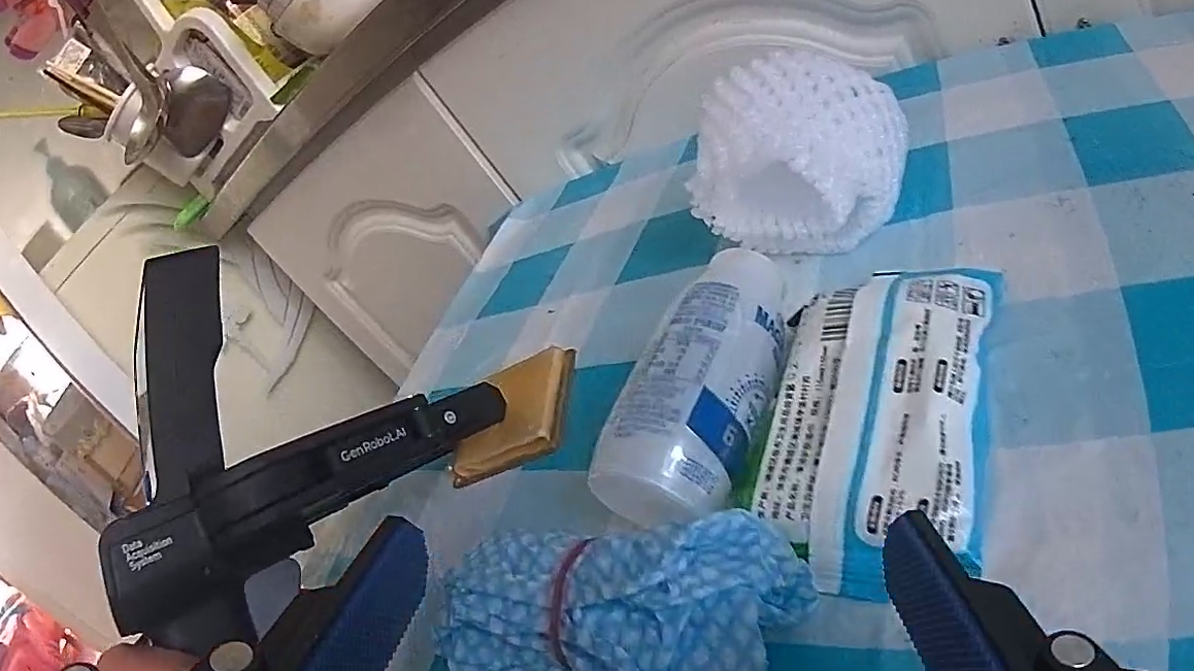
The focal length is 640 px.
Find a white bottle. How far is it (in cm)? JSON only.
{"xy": [683, 425], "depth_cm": 17.2}
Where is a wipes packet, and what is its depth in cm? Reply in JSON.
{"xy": [876, 430], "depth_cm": 16.1}
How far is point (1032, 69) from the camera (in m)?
0.263
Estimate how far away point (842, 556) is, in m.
0.152
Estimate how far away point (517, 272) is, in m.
0.402
